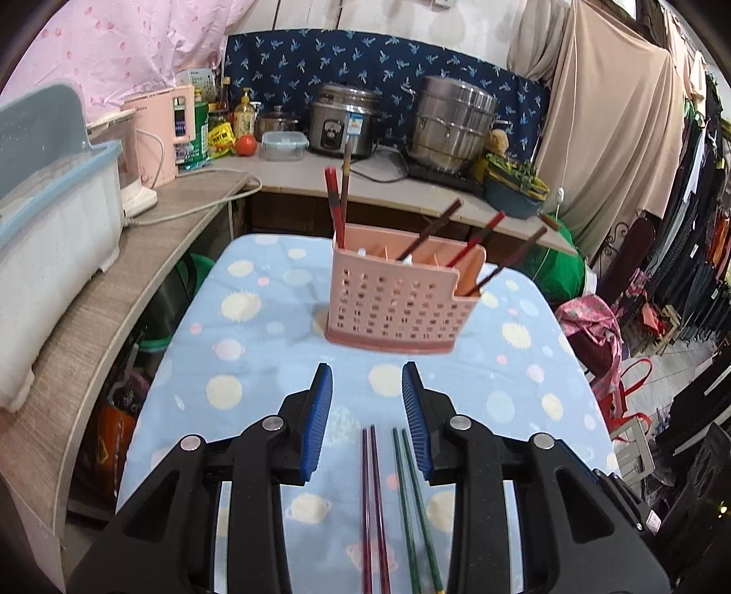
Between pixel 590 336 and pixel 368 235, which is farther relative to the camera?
pixel 590 336

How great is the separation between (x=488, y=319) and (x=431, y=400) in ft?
1.356

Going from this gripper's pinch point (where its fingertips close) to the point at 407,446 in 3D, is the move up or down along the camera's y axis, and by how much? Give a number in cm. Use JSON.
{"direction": "down", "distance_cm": 13.3}

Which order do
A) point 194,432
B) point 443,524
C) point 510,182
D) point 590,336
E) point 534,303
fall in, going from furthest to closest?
1. point 590,336
2. point 510,182
3. point 534,303
4. point 194,432
5. point 443,524

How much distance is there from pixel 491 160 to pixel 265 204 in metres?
0.745

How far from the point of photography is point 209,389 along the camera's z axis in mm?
286

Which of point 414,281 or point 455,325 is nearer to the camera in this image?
point 414,281

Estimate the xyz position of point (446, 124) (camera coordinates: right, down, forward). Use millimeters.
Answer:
(246, -526, 722)

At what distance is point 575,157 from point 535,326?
1.031 m

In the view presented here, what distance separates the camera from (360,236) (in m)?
0.333

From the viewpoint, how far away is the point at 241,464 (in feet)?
0.194

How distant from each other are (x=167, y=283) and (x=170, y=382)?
0.340 meters

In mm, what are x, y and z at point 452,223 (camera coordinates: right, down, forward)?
(274, -232, 845)

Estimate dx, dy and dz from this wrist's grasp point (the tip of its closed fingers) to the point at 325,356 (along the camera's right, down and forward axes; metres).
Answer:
(-0.053, 0.043, 0.227)

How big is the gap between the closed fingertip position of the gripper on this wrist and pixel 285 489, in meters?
0.201

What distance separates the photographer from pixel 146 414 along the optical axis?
0.235m

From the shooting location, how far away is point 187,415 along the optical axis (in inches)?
9.98

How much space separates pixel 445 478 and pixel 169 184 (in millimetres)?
765

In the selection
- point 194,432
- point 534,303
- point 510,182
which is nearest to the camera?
point 194,432

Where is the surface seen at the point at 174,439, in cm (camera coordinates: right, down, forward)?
(-21.2, 15.9, 22.8)

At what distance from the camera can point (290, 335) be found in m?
0.371

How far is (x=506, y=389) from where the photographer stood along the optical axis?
35.3cm

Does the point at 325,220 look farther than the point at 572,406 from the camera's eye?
Yes

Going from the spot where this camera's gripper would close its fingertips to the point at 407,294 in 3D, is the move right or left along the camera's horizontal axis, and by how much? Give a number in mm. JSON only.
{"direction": "right", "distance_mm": 46}

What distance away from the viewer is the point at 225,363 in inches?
12.45

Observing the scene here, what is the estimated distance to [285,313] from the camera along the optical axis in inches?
15.71

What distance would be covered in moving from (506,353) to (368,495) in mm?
301
